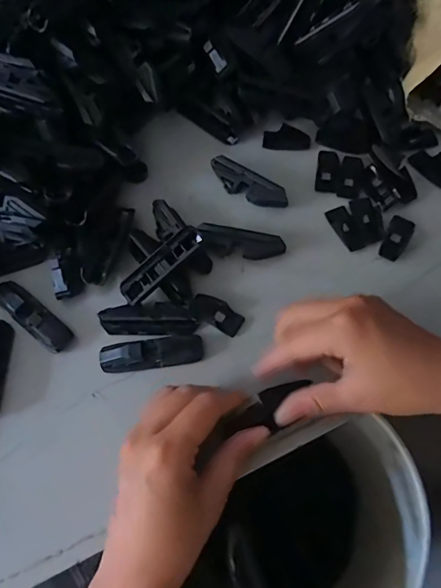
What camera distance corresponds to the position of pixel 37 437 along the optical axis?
1.011 feet

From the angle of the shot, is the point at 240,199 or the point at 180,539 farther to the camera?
the point at 240,199

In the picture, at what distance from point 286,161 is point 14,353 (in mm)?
274

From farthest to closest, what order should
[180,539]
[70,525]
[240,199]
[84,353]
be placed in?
[240,199] → [84,353] → [70,525] → [180,539]

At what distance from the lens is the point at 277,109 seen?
0.395m

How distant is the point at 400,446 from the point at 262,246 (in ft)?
1.009

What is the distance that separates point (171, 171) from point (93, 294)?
13.0 cm

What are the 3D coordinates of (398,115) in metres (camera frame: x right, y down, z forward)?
(0.157, -0.156, 0.389)

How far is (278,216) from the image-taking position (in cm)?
36.8

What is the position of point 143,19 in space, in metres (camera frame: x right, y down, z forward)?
(-0.063, -0.224, 0.361)

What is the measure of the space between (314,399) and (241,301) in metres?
0.104

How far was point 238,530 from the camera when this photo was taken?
1.994 ft

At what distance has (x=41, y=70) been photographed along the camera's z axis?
33.8 cm

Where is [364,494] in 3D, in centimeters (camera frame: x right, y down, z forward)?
(22.1, 30.7, 67.8)

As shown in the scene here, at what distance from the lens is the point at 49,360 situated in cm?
33.1

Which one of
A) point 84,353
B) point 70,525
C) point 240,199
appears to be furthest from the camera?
point 240,199

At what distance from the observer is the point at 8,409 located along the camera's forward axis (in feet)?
1.046

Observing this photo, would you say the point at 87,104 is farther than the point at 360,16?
No

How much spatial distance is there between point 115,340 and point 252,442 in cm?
12.9

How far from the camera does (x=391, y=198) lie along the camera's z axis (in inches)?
14.36

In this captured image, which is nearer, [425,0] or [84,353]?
[84,353]

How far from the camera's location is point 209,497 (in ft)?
0.830

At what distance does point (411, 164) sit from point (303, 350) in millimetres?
219
